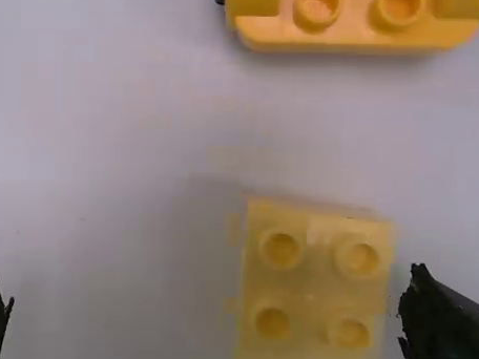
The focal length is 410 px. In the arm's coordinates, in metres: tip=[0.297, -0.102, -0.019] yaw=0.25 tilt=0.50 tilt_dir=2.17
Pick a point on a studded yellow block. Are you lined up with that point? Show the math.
Studded yellow block: pixel (312, 297)
Spot straight below the gripper: (211, 276)
Offset right in the picture ≈ 0.024 m
Offset up in the picture ≈ 0.002 m
Picture right, in the arm's axes = (cos(yaw), sin(yaw)) = (cos(0.25), sin(0.25)) = (0.969, 0.247)
Picture up, in the arm's axes = (-sin(yaw), cos(yaw)) = (-0.247, 0.969)
Move = offset right · picture right + offset up · picture up = 0.024 · (0.969, 0.247) + 0.002 · (-0.247, 0.969) = (0.023, 0.008) m
New position = tip + move = (0.297, -0.102) + (0.023, 0.008) = (0.320, -0.094) m
Length of the move = √(0.023² + 0.008²) = 0.024 m
Lined up (within 0.02 m)? 0.024 ≥ 0.02, so no
